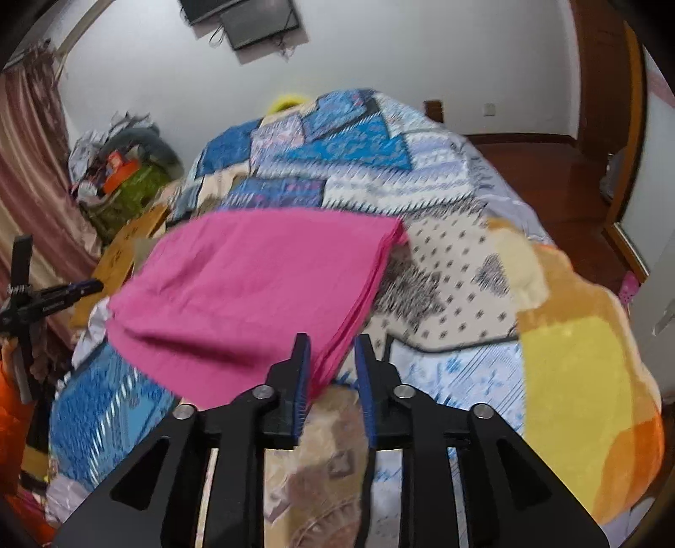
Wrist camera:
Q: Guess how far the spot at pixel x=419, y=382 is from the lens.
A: I'd say 194 mm.
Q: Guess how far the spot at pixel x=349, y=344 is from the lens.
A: I'd say 182 mm.
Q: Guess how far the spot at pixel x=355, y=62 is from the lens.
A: I'd say 1087 mm.
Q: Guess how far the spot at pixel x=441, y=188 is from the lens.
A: I'd say 345 mm.
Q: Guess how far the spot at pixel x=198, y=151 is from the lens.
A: I'd say 1482 mm.
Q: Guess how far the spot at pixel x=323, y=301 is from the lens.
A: I'd say 207 mm.
